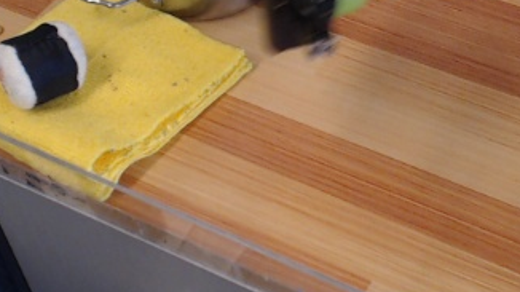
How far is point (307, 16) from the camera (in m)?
0.366
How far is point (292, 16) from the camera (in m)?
0.382
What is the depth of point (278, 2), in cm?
37.3
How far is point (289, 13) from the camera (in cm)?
38.0
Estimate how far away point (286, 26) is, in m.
0.401
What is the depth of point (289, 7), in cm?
37.7
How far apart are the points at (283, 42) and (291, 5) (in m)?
0.027
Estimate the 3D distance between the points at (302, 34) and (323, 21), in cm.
5.1
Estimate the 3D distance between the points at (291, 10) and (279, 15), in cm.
0.5
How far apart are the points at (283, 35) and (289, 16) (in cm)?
1.5
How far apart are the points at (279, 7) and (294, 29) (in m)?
0.031
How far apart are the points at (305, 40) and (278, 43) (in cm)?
1.6
